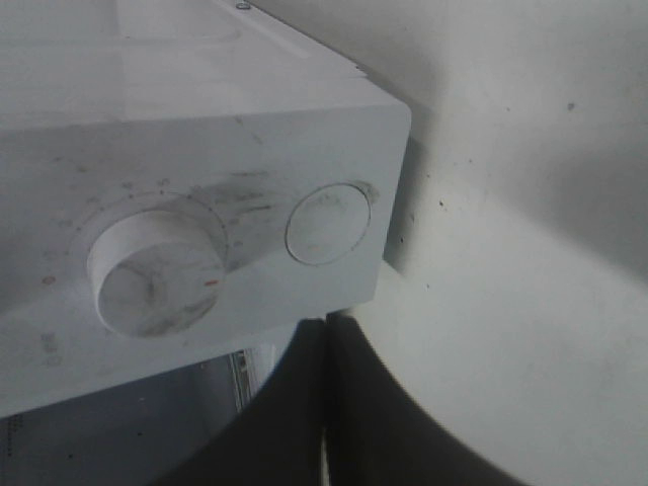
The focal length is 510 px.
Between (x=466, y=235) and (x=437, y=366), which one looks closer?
(x=466, y=235)

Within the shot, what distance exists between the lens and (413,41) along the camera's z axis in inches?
7.82

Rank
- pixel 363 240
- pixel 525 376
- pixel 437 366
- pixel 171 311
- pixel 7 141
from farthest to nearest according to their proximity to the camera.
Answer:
pixel 437 366 → pixel 363 240 → pixel 525 376 → pixel 171 311 → pixel 7 141

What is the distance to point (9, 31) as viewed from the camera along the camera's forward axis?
18.6cm

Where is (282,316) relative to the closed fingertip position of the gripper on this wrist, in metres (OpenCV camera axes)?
(-0.017, 0.005, 0.080)

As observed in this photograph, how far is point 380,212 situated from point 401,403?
11.9 cm

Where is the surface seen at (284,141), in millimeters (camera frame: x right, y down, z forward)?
(-13, -26, 158)

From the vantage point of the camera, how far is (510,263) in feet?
0.567

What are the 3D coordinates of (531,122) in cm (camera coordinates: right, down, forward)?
(6.3, -3.1, 15.6)

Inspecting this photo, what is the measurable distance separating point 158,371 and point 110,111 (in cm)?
9.7

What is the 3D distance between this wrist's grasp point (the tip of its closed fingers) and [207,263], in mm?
49

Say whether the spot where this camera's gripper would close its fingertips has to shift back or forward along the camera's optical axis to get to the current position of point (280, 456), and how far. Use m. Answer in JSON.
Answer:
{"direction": "back", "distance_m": 0.055}

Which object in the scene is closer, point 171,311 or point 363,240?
point 171,311

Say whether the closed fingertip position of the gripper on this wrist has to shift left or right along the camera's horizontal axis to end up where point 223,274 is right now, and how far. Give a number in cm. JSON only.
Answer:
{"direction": "left", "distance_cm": 3.1}

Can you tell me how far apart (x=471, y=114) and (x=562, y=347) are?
3.24 inches

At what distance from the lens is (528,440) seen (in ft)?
0.593

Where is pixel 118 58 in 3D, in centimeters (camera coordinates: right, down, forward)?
(-7.1, -5.7, 17.6)

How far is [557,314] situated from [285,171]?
97mm

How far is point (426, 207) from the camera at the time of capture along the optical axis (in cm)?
20.8

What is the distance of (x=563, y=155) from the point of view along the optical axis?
0.486 ft

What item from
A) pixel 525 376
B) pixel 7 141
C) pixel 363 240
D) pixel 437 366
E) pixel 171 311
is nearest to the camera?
pixel 7 141

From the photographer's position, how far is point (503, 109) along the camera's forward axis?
164 millimetres

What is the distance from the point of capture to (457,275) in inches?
7.79

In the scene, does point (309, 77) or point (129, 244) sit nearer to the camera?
point (129, 244)

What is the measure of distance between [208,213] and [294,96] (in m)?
0.047

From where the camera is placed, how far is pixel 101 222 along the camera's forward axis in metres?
0.143
